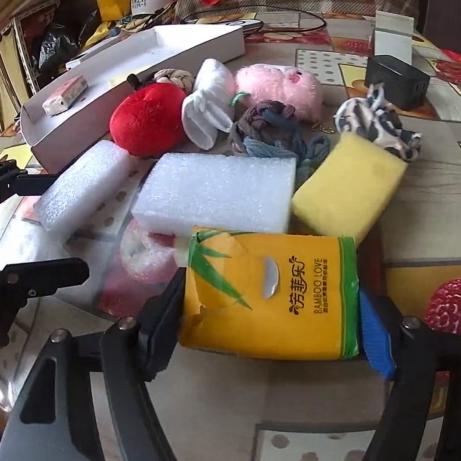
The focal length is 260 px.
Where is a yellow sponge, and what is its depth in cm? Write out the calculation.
Pixel: (342, 200)
Edge pixels: (317, 168), (382, 211)
Apparent size = sqrt((382 - 317)^2 + (211 - 168)^2) = 78 px
Physical size ≈ 3.8 cm
Distance = focal length * physical size / apparent size = 260 * 3.8 / 78 = 12.7 cm
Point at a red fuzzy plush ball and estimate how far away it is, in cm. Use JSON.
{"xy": [145, 124], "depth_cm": 16.2}
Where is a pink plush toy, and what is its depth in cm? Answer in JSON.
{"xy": [293, 87], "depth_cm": 17.4}
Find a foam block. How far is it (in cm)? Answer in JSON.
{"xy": [217, 190], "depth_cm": 13.6}
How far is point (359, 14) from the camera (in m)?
0.531
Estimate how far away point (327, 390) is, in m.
0.088
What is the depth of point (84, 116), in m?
0.185
